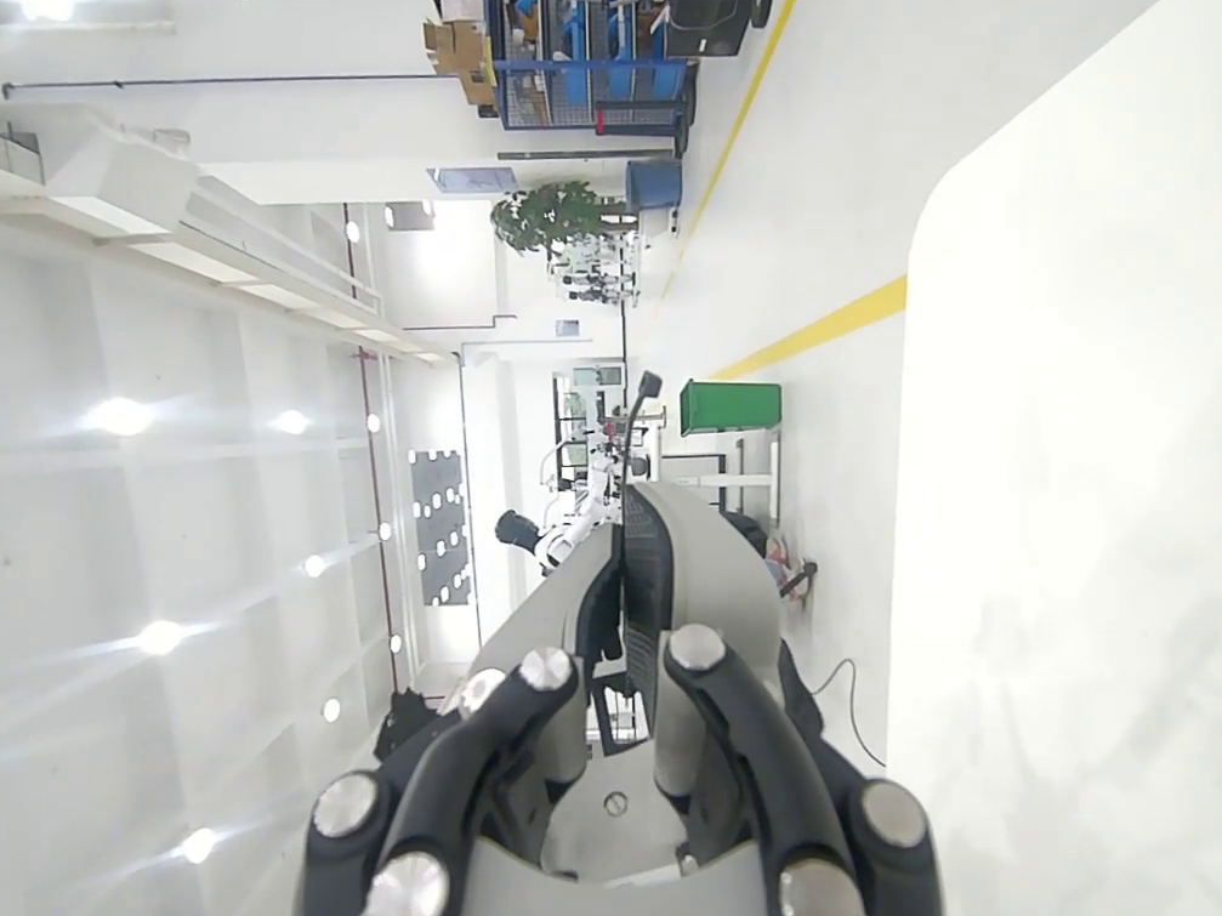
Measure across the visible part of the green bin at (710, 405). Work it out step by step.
True span ≈ 48.0 cm
Edges: (680, 408), (780, 408)
Apparent span = 780 - 680 = 100 px
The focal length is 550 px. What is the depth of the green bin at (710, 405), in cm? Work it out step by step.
Distance = focal length × true span / apparent span = 550 × 48.0 / 100 = 264.0 cm
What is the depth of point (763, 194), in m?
2.784
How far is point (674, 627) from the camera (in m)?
0.097
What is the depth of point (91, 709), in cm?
370.2
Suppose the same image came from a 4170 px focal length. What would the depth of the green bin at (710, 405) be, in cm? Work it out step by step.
Distance = focal length × true span / apparent span = 4170 × 48.0 / 100 = 2001.6 cm
